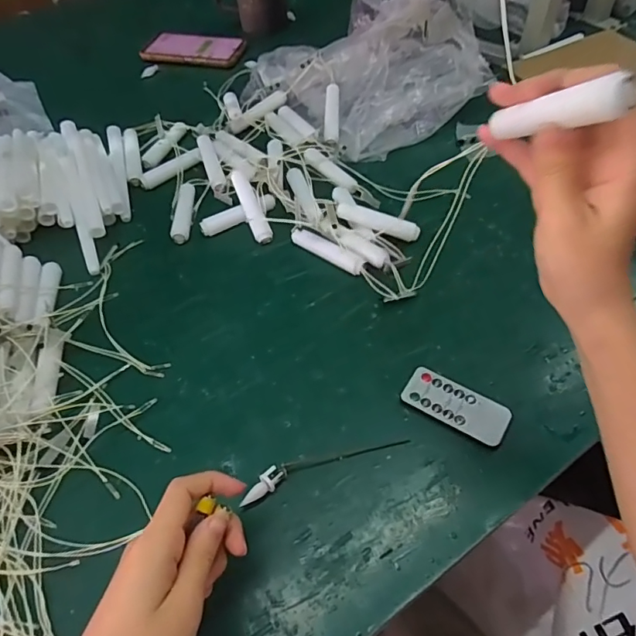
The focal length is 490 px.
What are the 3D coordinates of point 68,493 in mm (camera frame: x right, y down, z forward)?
(-196, 138, 383)

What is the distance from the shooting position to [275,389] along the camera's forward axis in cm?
43.2

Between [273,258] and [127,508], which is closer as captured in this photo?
[127,508]

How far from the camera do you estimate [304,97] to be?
68.0cm

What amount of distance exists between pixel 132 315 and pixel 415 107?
0.438 meters

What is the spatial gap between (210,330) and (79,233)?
0.200 m

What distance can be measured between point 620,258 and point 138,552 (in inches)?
11.94

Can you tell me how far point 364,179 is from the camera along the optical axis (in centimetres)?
58.5

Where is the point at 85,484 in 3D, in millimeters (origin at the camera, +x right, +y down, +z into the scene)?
(-184, 132, 385)

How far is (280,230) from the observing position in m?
0.542

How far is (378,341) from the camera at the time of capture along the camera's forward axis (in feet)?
1.488

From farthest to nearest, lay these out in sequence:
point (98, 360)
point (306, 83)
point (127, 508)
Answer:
1. point (306, 83)
2. point (98, 360)
3. point (127, 508)

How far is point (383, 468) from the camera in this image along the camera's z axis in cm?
38.2

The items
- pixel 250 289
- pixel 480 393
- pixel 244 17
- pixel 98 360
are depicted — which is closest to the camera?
pixel 480 393

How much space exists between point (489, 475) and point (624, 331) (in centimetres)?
15.9

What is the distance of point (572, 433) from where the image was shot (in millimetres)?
384

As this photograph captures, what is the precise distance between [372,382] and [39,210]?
42.4 cm

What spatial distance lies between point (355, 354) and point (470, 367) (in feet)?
0.333

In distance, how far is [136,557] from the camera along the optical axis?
26.2 cm

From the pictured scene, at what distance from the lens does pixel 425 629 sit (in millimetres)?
541

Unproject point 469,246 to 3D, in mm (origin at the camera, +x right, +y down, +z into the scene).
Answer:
(161, -76, 523)

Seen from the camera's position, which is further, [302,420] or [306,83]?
[306,83]

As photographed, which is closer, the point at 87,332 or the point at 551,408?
the point at 551,408
